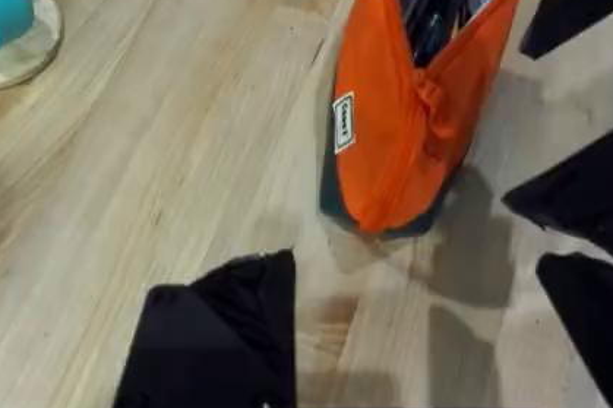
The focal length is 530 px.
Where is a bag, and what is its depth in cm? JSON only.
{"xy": [407, 107], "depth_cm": 28.9}
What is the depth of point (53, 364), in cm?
32.7
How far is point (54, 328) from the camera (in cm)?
33.5
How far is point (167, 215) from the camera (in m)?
0.362
